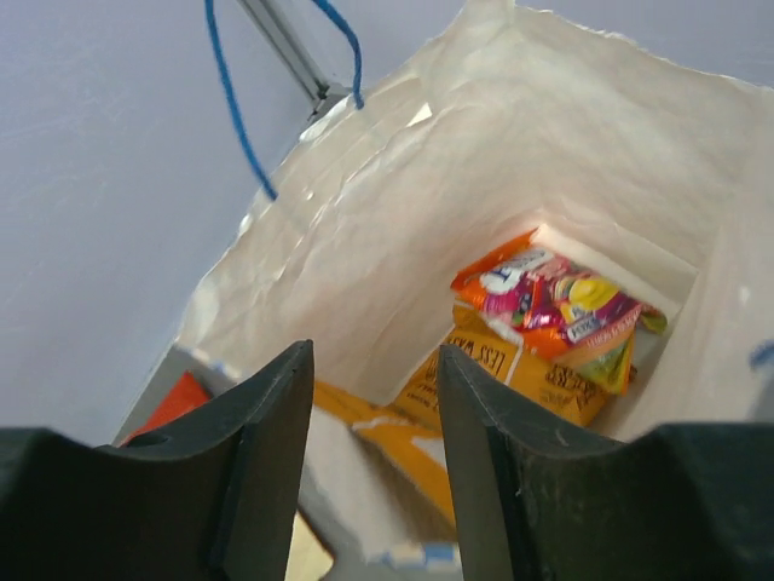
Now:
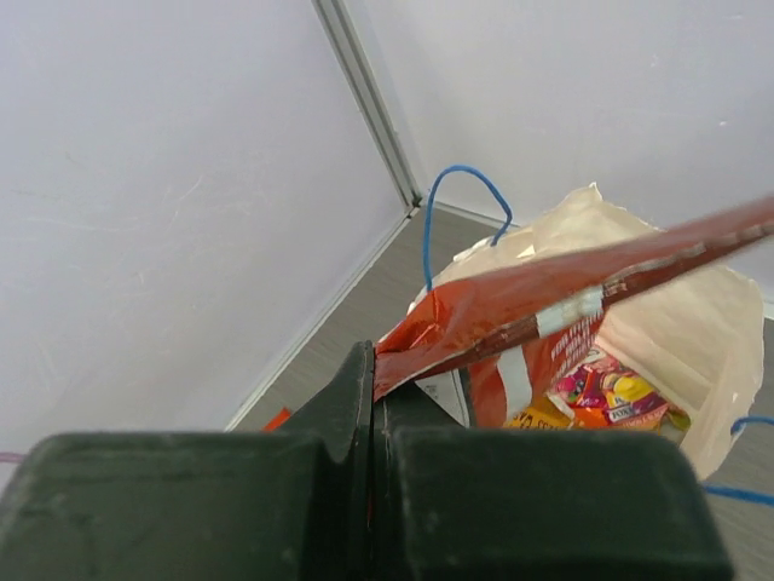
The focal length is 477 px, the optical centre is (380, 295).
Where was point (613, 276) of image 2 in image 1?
moved
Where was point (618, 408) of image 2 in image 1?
[578, 322]
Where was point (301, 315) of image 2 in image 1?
[201, 254]
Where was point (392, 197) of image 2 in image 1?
[291, 90]
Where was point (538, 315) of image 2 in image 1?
moved
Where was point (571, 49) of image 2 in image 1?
out of view
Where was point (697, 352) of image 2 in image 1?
[676, 230]
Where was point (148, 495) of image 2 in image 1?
on the gripper
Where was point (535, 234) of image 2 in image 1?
[425, 82]
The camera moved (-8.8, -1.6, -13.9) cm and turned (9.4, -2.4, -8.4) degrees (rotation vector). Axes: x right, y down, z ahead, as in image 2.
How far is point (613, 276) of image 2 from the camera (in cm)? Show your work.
Same point in image 1: it moved, so can't triangulate
Depth ≈ 11.7 cm
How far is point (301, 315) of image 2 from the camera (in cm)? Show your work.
Same point in image 1: (201, 254)
Lens distortion: small
With the camera's turn undone = (201, 254) rotated by (-9.4, 2.4, 8.4) degrees = (226, 308)
Shift in x = 226 - 301 = -75 px
Pixels from centre = 226 - 380 = -154 px
Depth = (focal length · move right - pixels from centre · move ahead) / shift = (477 · (-8.8) - (-154) · (-13.9)) / (-75) = (-4197.6 - 2140.6) / (-75) = -6338.2 / (-75) = 84.5 cm
